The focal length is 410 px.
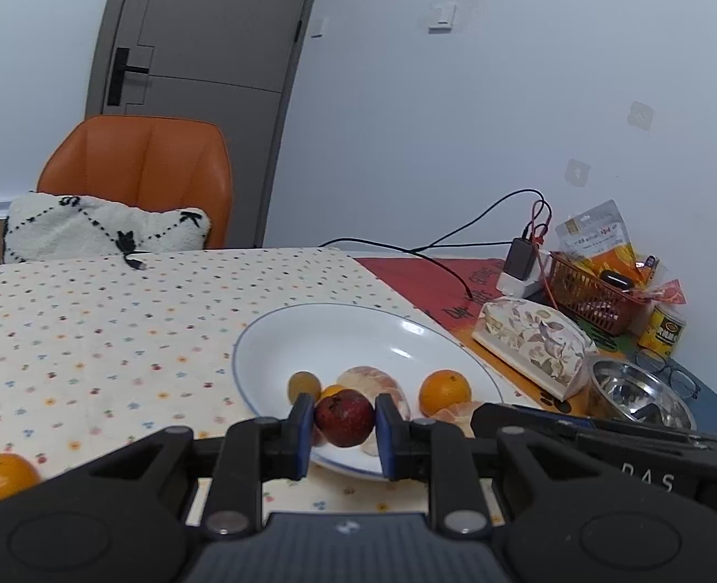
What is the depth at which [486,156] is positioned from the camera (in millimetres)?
951

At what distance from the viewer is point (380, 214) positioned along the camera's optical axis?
4.185 ft

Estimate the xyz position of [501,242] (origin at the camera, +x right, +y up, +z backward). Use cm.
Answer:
(34.9, 12.1, -94.4)

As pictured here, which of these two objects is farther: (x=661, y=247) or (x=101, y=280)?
(x=661, y=247)

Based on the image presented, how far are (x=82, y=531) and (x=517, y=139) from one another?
1.017 m

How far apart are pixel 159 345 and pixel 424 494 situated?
241 millimetres

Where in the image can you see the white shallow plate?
(330, 333)

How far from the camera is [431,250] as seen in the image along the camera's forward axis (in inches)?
43.99

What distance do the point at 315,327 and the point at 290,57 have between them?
5.399 feet

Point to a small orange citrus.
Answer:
[7,476]

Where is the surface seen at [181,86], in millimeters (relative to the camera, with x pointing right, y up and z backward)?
(-696, 824, -1363)

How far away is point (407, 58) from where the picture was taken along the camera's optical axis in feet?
3.658

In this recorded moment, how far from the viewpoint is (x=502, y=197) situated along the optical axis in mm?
928

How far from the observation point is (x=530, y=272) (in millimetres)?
684

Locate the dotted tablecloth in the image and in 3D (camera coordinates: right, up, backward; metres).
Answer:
[78, 336], at (-0.240, -0.036, -0.289)

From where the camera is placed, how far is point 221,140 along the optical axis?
0.829 meters

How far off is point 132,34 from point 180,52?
0.218m

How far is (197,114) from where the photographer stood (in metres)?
1.459

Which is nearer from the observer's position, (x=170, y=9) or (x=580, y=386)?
(x=580, y=386)

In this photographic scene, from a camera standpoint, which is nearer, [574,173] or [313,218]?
[574,173]

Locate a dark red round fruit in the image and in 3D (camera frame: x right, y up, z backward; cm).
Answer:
(345, 418), at (-0.4, -4.3, -13.5)
